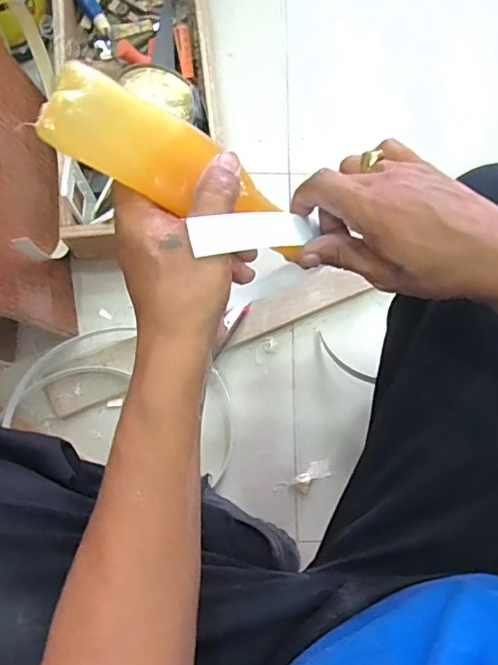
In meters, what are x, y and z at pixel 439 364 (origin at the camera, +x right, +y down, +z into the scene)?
(0.147, 0.024, 0.399)

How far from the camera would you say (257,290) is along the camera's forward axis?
2.686 feet

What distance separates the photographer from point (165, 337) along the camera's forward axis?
30.1 cm

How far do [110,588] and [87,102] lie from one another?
26.7 cm

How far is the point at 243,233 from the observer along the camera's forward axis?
321mm

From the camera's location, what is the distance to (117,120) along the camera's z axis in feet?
0.983

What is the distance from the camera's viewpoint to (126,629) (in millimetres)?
276

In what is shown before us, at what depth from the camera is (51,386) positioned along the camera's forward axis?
0.790 meters

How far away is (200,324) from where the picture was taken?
12.02 inches

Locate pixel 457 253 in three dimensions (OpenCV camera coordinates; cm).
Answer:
(12.3, -4.7, 30.7)

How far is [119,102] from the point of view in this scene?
0.975 ft

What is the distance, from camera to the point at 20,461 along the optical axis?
1.300ft

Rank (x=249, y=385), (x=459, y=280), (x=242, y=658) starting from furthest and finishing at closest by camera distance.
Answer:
1. (x=249, y=385)
2. (x=242, y=658)
3. (x=459, y=280)

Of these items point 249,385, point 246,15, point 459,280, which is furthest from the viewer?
point 246,15

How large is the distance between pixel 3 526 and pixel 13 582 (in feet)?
0.120

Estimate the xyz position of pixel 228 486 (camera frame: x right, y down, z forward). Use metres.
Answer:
(-0.031, 0.228, 0.766)

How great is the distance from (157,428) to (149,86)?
0.687 metres

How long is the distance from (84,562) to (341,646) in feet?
0.542

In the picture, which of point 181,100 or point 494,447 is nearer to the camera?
point 494,447

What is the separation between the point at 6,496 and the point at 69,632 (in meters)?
0.122

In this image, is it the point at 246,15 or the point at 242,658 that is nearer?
the point at 242,658

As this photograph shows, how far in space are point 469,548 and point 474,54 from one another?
1.107 metres

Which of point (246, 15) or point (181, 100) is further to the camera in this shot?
point (246, 15)
